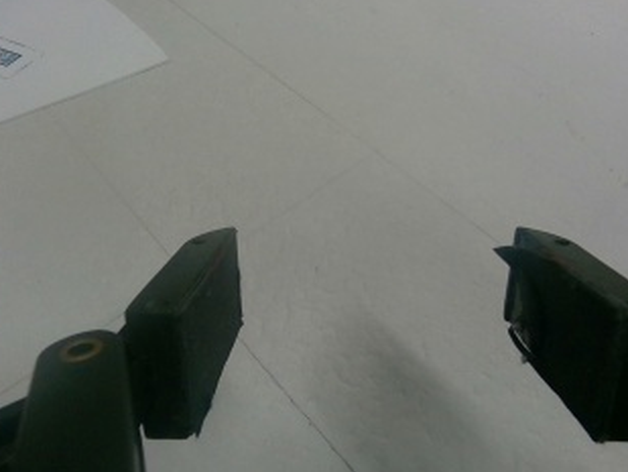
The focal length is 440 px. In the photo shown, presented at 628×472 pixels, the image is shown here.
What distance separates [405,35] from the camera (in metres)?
0.242

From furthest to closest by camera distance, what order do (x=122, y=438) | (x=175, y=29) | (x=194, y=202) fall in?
1. (x=175, y=29)
2. (x=194, y=202)
3. (x=122, y=438)

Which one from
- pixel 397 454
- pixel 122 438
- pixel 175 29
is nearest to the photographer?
pixel 122 438

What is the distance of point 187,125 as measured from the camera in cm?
19.1

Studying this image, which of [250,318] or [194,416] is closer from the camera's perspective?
[194,416]

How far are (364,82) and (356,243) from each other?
0.097 metres

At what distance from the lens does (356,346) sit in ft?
0.443

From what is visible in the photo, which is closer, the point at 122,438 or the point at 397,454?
the point at 122,438

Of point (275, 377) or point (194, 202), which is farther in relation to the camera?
point (194, 202)

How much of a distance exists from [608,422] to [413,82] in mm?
182

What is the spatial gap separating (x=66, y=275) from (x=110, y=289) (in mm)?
16

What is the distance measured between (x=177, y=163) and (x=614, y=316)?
0.510 ft

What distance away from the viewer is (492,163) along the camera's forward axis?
18.5cm

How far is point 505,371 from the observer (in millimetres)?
132

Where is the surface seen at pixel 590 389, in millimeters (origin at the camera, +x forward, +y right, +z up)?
(71, 46, -26)

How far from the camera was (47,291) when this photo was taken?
0.142m

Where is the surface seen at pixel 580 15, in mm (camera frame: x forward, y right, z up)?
(268, 168, 139)

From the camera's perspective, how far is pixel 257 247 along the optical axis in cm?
15.5

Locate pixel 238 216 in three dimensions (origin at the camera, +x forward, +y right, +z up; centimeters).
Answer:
(16.3, -2.7, 0.7)

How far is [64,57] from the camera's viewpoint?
0.214m

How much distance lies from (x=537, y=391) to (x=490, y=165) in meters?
0.095

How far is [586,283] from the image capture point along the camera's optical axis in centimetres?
7.1

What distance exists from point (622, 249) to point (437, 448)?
0.353ft
